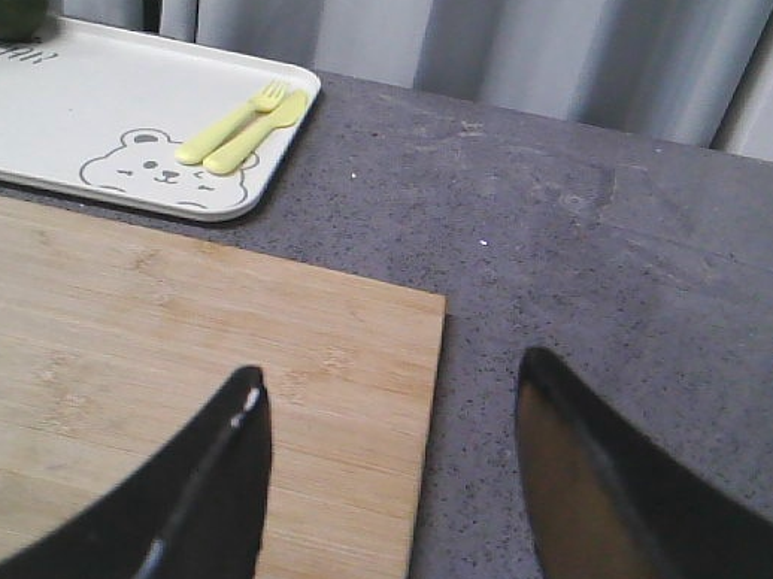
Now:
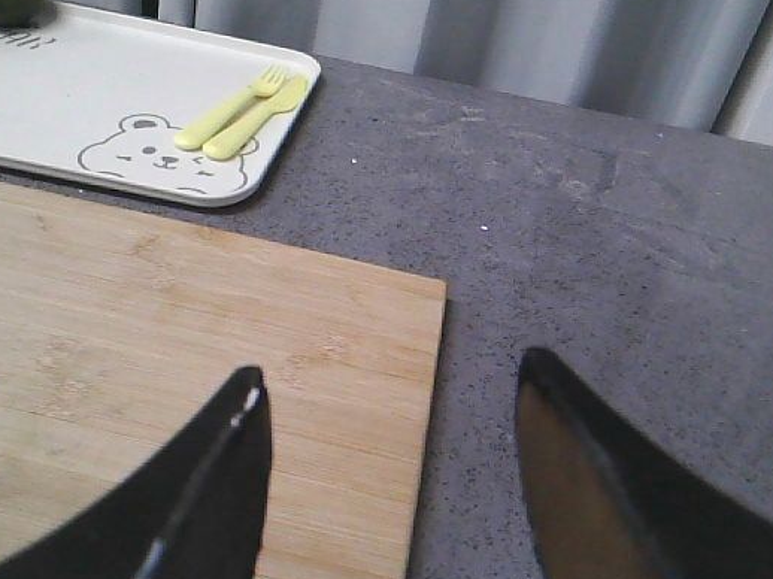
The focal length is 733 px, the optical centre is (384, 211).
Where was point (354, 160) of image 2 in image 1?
[353, 174]
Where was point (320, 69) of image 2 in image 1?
[320, 84]
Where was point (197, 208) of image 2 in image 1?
[198, 222]
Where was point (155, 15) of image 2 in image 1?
[157, 30]
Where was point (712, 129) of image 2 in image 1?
[711, 144]
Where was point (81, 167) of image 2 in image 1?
[82, 182]
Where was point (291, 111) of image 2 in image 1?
[292, 125]
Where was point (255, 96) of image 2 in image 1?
[256, 111]
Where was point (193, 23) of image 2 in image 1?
[194, 38]
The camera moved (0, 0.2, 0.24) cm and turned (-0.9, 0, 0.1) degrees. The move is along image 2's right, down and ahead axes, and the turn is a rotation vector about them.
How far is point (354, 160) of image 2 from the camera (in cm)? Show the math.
Same point in image 1: (353, 174)
Lens distortion: small
Corrected for the turn = (353, 174) rotated by (0.9, 0, -0.1) degrees = (353, 163)
Shift in y = 163 - 160 = 3 px, too small to triangulate
Estimated depth ≈ 57.0 cm
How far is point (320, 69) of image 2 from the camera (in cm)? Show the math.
Same point in image 1: (320, 84)
Lens distortion: small
Corrected for the turn = (320, 84) rotated by (0.9, 0, -0.1) degrees = (320, 72)
Shift in y = 72 - 69 = 3 px, too small to triangulate
Estimated depth ≈ 70.3 cm
